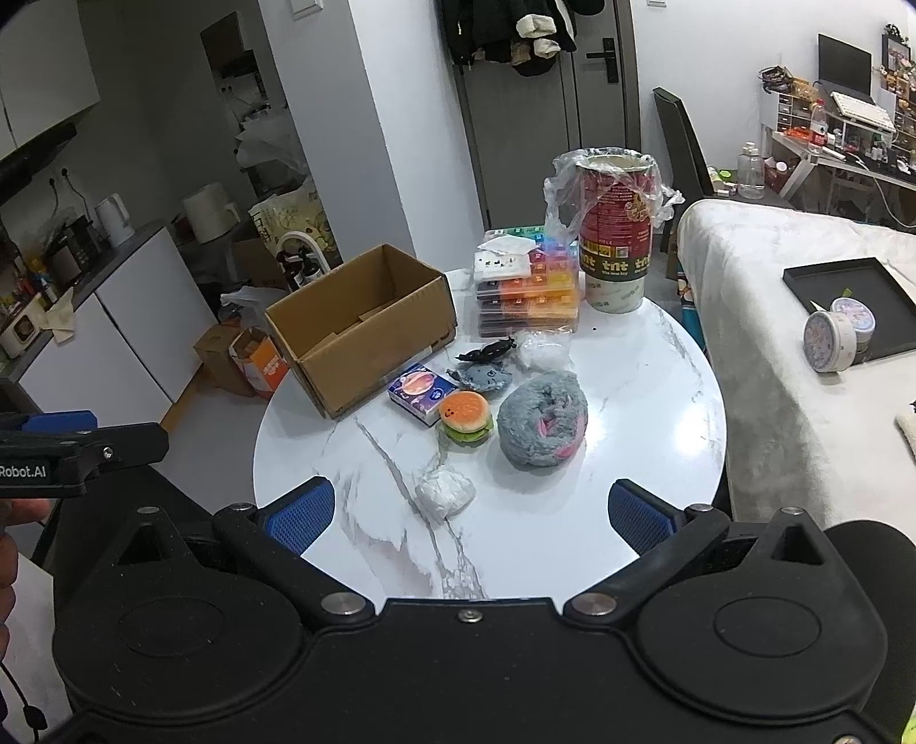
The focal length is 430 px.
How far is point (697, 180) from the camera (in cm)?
129.8
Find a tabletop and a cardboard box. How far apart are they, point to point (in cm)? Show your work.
Tabletop: at (630, 401), depth ≈ 43.9 cm
Cardboard box: at (361, 327), depth ≈ 45.3 cm
Gap across the image ≈ 30.3 cm
Depth gap = 45.3 − 43.9 = 1.4 cm
Straight-line distance = √(gap across the image² + depth gap²) = √(30.3² + 1.4²) = 30.3 cm
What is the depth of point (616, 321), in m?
0.537
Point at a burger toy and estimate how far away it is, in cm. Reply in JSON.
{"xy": [465, 415], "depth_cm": 42.3}
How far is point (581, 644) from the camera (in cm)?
4.8
